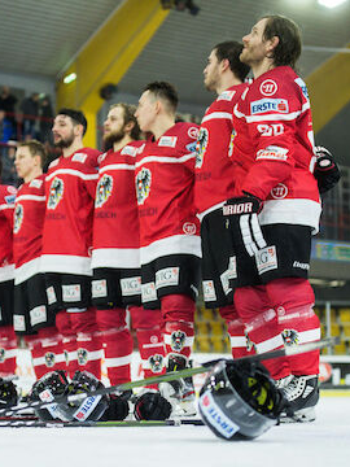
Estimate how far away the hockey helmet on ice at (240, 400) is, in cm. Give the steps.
Opposite edges: (196, 402), (284, 402)
Physical size ≈ 29.0 cm
Size in pixels = 284 − 196 = 88 px
Focal length ≈ 840 px
Distance = focal length × physical size ÷ size in pixels = 840 × 29.0 ÷ 88 = 276.8 cm
